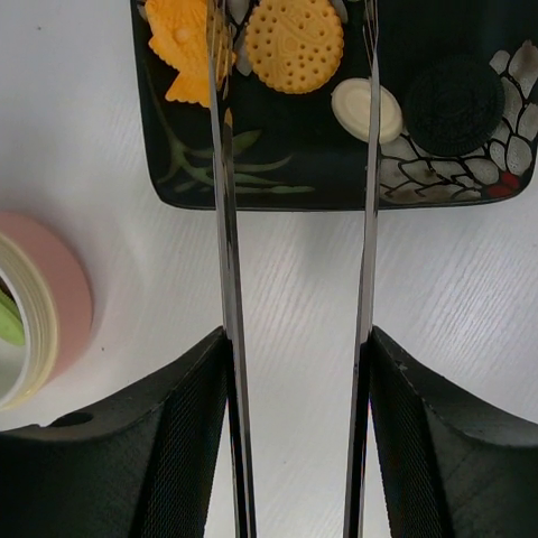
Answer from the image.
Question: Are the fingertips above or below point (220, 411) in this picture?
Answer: Above.

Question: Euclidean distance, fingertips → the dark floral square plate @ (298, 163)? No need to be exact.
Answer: Roughly 4 inches.

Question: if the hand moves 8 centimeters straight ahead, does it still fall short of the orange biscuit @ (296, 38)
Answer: Yes.

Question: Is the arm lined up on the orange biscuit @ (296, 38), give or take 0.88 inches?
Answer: No.

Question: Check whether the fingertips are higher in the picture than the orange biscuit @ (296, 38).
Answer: No.

